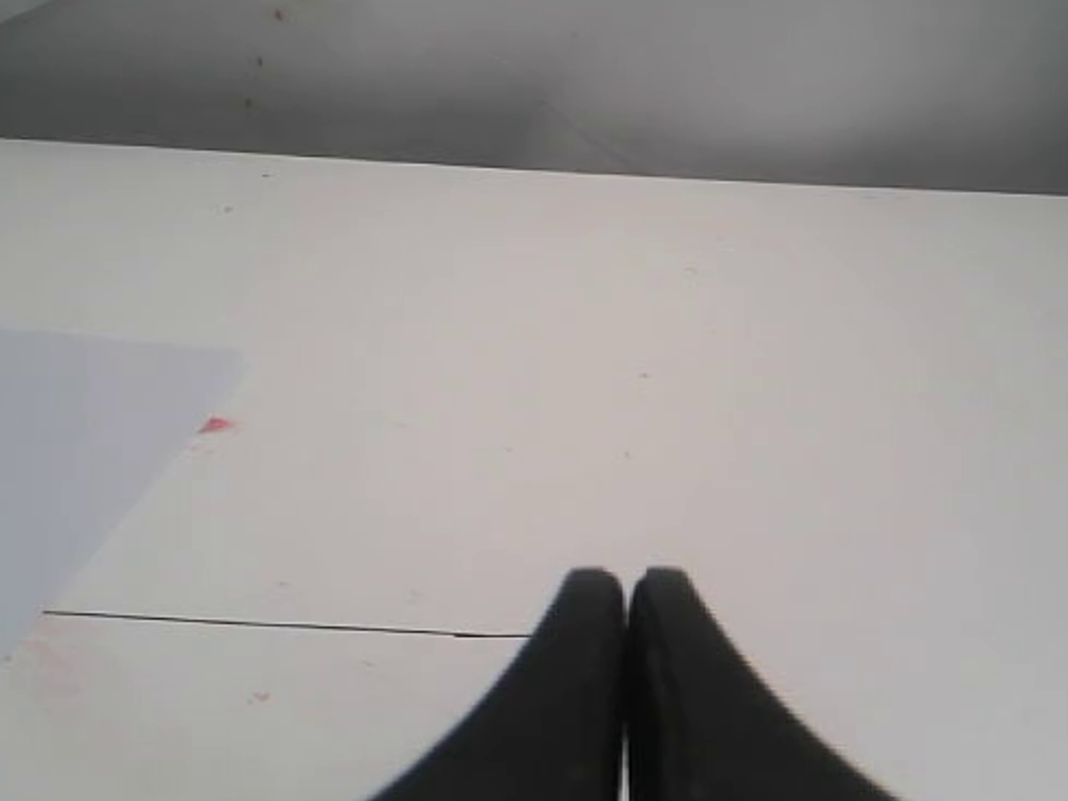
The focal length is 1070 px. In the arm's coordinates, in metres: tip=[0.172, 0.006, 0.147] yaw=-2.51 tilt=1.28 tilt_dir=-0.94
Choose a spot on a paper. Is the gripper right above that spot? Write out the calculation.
Paper: pixel (22, 479)
Where the gripper would land: below the picture
Gap right in the picture ≈ -0.213 m
Gap up in the picture ≈ 0.231 m
Picture right, in the arm's axes = (cos(yaw), sin(yaw)) = (cos(-2.51), sin(-2.51)) = (-0.807, -0.590)
Picture up, in the arm's axes = (-sin(yaw), cos(yaw)) = (0.590, -0.807)
Move = gap right × picture right + gap up × picture up = -0.213 × (-0.807, -0.590) + 0.231 × (0.590, -0.807) = (0.308, -0.061) m
Goal = tip + move = (0.172, 0.006) + (0.308, -0.061) = (0.480, -0.055) m
Distance to move = √(0.308² + (-0.061)²) = 0.314 m
Lined up (within 0.02 m)? 0.314 ≥ 0.02, so no
